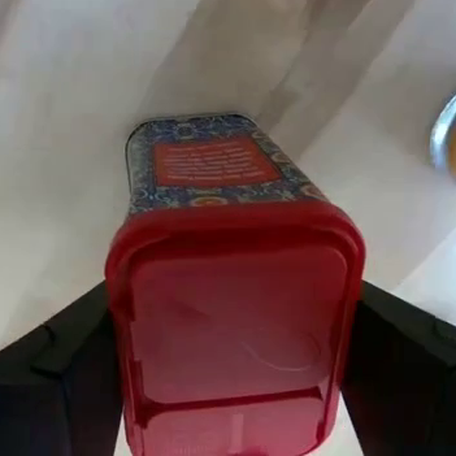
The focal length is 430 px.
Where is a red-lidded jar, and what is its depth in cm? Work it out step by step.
Position in the image: (235, 261)
Edge pixels: (108, 285), (359, 285)
Apparent span = 359 - 108 = 251 px
True span ≈ 4.4 cm
Depth = focal length * true span / apparent span = 430 * 4.4 / 251 = 7.5 cm
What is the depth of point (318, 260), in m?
0.070
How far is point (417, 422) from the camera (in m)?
0.066
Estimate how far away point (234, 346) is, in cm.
7.7
